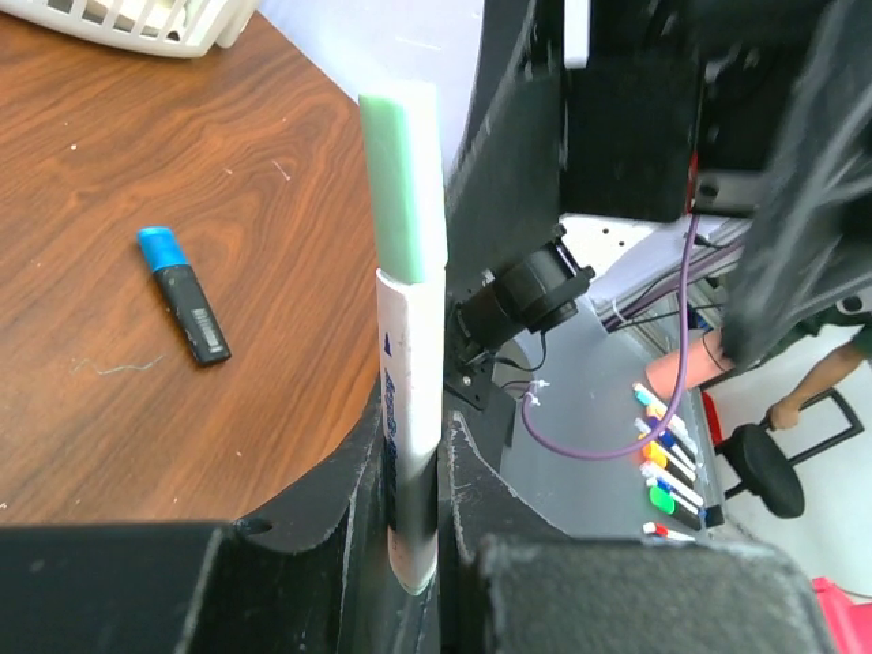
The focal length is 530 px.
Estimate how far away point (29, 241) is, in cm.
32.2
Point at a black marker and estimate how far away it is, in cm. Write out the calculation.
Location: (183, 293)
Endpoints: (150, 227), (217, 361)
Span in the image = sqrt((217 - 150)**2 + (361 - 227)**2) = 150 px
Physical span ~ 10.5 cm
Distance from the camera = focal length * physical span / span in the image = 530 * 10.5 / 150 = 37.1 cm
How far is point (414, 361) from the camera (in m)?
0.103
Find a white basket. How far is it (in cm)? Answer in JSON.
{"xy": [168, 27], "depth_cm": 44.4}
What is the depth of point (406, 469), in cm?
11.6
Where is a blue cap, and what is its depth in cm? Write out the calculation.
Location: (158, 244)
Endpoints: (145, 255), (176, 241)
Span in the image = sqrt((176 - 145)**2 + (255 - 241)**2) = 34 px
Physical span ~ 2.2 cm
Distance from the camera = focal length * physical span / span in the image = 530 * 2.2 / 34 = 34.3 cm
